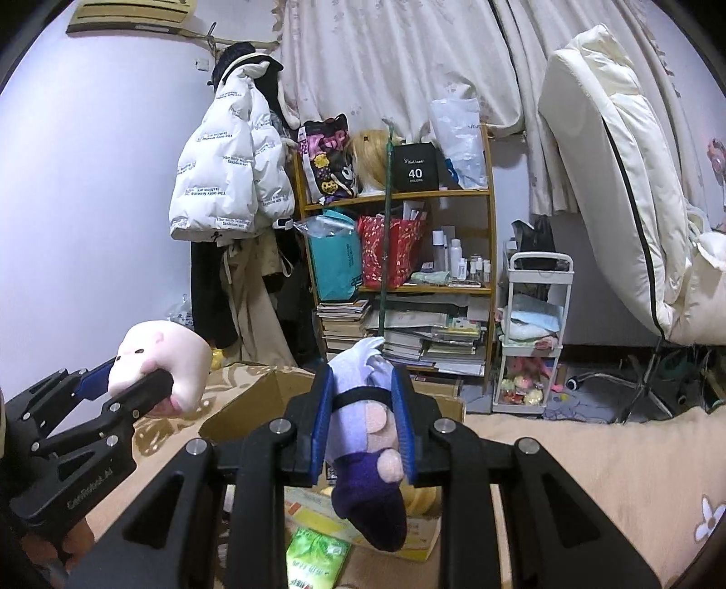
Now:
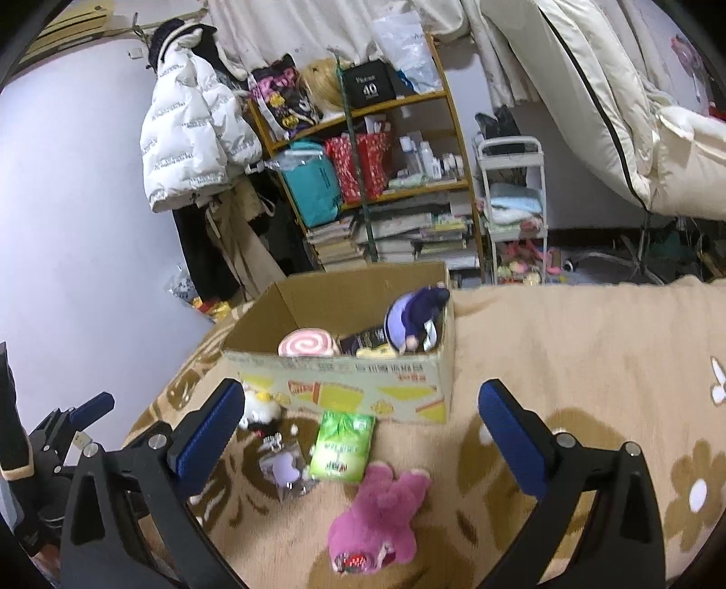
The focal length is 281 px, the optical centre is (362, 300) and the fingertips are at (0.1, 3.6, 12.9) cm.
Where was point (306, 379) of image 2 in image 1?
[287, 497]
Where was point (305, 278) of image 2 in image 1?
[306, 378]
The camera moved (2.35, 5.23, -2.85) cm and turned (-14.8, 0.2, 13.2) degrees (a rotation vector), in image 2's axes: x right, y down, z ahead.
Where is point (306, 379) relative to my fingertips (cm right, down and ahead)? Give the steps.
Match in image 1: (287, 497)
Lens distortion: too large to triangulate
Depth ~ 26.7 cm
Right of the camera ~ -5.6 cm
Down from the camera ~ 7.9 cm
Offset = (right, down, depth) - fingertips = (-5.6, 7.9, 26.7) - (0.1, 3.6, 12.9) = (-5.7, 4.3, 13.8) cm
If I closed now, would that point be between the fingertips? no
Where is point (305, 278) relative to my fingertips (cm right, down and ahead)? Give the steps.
Match in image 1: (306, 378)
Lens distortion: too large to triangulate
Depth ~ 37.4 cm
Right of the camera = (x - centre x) * depth / focal length = (305 - 362) * 37.4 / 281 = -7.6 cm
Down from the camera = (y - centre y) * depth / focal length = (278 - 300) * 37.4 / 281 = -2.9 cm
Offset = (right, down, depth) - fingertips = (-7.6, -2.9, 37.4) - (0.1, 3.6, 12.9) = (-7.7, -6.5, 24.5) cm
If I closed now, would that point be between the fingertips? no
